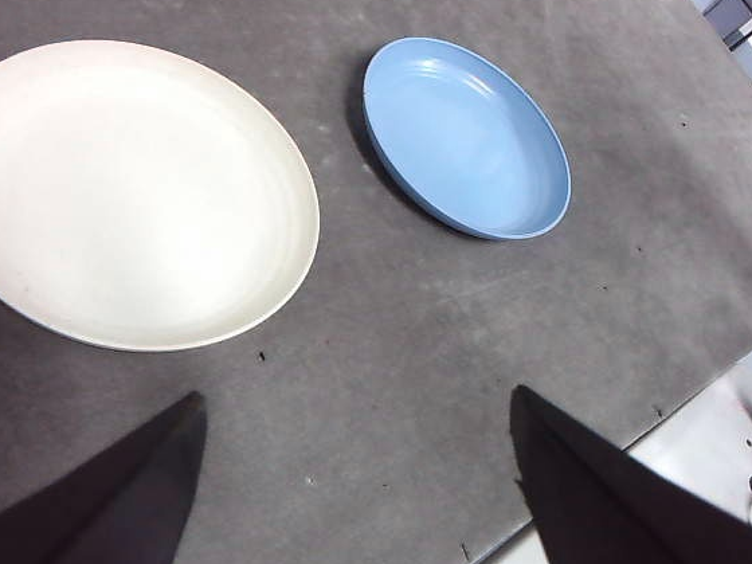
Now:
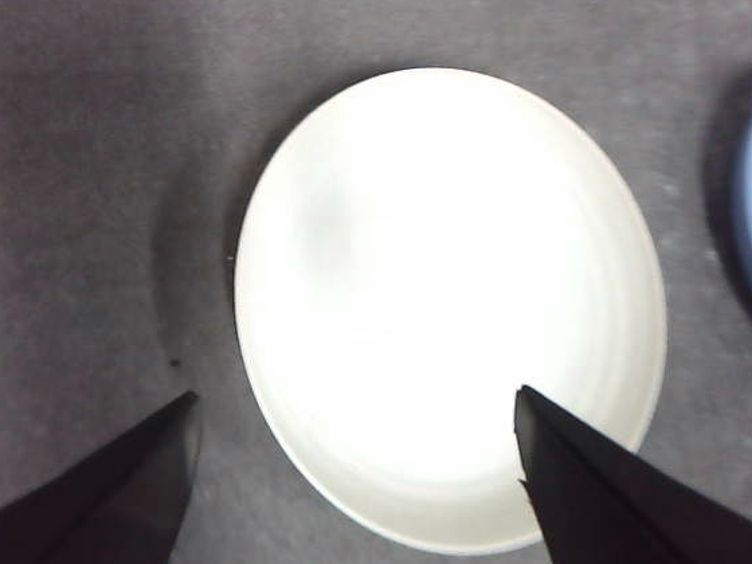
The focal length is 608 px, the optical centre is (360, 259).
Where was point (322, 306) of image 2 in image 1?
[28, 213]
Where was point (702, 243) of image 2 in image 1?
[357, 161]
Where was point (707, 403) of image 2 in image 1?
[383, 264]
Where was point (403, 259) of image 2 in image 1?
[99, 179]
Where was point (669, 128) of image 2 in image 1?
[314, 90]
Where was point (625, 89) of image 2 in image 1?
[273, 67]
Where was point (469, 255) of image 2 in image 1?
[158, 174]
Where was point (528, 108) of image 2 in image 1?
[184, 70]
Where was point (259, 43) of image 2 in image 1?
out of view
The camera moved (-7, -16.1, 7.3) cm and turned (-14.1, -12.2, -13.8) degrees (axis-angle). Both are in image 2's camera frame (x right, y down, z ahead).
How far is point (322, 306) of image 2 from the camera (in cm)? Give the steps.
In image 1: (28, 213)
Lens distortion: small
Corrected for the turn = (28, 213) rotated by (14.1, 12.2, 13.8) degrees = (202, 5)
Parallax in y = 5 - 306 = -301 px
Pixels from centre = 5 - 259 = -254 px
Depth = (focal length * move down - pixels from centre * move ahead) / parallax = (608 * (-16.1) - (-254) * 7.3) / (-301) = (-9788.8 - (-1854.2)) / (-301) = -7934.6 / (-301) = 26.4 cm
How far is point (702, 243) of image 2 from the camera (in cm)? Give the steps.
In image 1: (357, 161)
Lens distortion: small
Corrected for the turn = (357, 161) rotated by (14.1, 12.2, 13.8) degrees = (538, 13)
Parallax in y = 13 - 243 = -230 px
Pixels from centre = 13 - 259 = -246 px
Depth = (focal length * move down - pixels from centre * move ahead) / parallax = (608 * (-16.1) - (-246) * 7.3) / (-230) = (-9788.8 - (-1795.8)) / (-230) = -7993 / (-230) = 34.8 cm
